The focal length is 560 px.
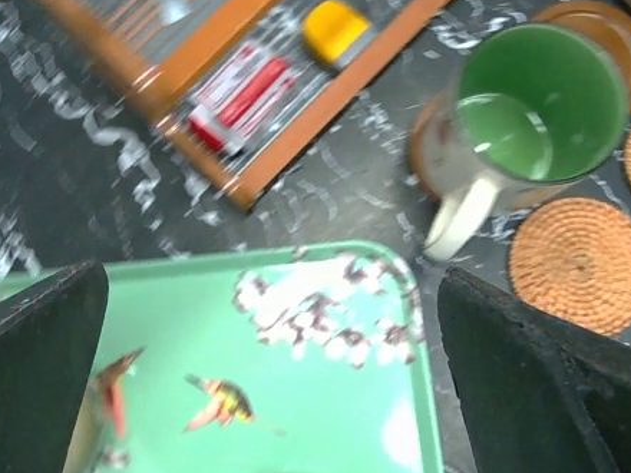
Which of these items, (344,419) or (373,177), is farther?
(373,177)

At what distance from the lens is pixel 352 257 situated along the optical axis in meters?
0.437

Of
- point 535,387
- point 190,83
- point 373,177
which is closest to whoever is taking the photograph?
point 535,387

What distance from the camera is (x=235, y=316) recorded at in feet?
1.409

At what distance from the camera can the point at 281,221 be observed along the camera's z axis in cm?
44.5

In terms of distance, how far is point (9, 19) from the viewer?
1.526 ft

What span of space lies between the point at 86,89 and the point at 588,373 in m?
0.464

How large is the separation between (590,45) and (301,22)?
0.227 meters

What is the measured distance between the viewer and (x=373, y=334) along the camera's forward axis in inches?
16.92

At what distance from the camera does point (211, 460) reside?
41.4 centimetres

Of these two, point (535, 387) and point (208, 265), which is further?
point (208, 265)

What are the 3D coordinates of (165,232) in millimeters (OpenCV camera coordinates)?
(-119, -3, 442)

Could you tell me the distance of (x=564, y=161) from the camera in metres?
0.397

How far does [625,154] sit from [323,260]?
0.252 metres

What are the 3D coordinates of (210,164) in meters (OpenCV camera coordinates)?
(-0.078, -0.053, 0.408)

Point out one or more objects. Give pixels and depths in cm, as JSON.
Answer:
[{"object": "woven coaster", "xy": [582, 267], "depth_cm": 43.8}, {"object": "green tray", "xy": [329, 433], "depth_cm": 41.9}]

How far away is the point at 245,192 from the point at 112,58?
0.155 meters

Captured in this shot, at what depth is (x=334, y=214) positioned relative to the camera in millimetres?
446
